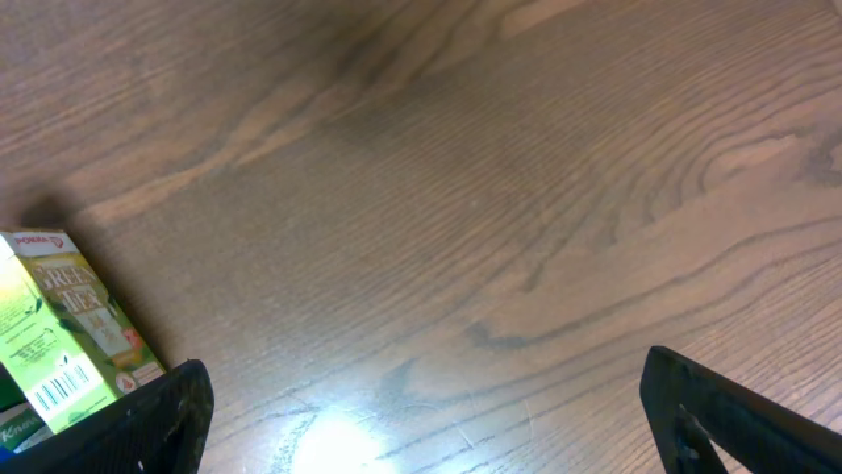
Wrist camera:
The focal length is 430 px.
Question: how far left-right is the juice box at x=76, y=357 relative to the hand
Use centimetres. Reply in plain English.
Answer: Centering the tool tip on the juice box at x=76, y=357 calls for a sideways translation of 19.0 cm to the left.

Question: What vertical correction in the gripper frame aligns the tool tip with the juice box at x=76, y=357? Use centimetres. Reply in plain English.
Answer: The up/down offset of the juice box at x=76, y=357 from the tool axis, in the gripper's own frame, is 8.9 cm down.

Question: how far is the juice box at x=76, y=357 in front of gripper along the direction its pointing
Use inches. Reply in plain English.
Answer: Along where the gripper points, the separation between its tips and the juice box at x=76, y=357 is 4.4 in.

